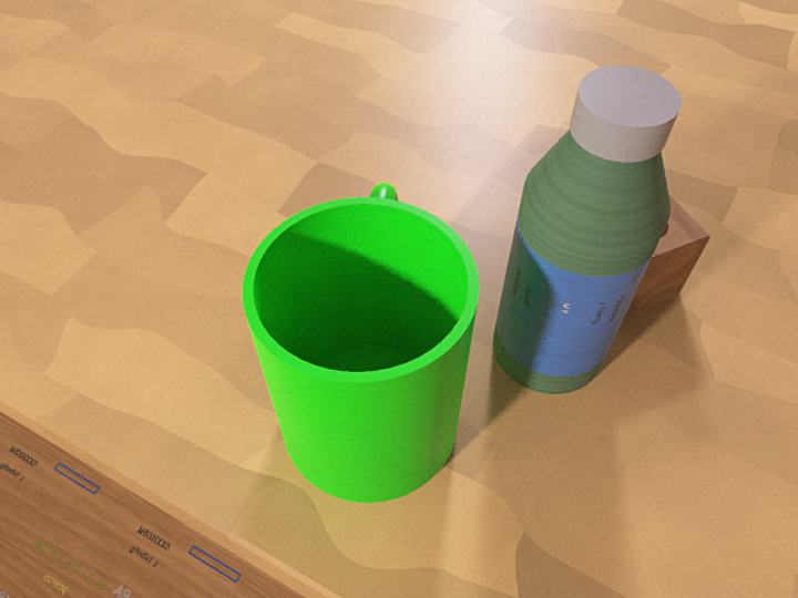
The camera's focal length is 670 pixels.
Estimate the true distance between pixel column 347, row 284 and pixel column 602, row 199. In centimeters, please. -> 10.3
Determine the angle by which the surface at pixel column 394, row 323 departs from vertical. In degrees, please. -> 0
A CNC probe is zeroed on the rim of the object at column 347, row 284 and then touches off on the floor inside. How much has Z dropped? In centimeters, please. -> 9.0
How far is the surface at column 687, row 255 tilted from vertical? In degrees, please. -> 0
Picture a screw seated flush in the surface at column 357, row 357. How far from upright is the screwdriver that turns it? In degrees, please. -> 0
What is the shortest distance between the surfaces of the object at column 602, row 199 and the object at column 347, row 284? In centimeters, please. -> 2.6
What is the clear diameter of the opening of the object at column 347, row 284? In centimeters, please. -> 6.7
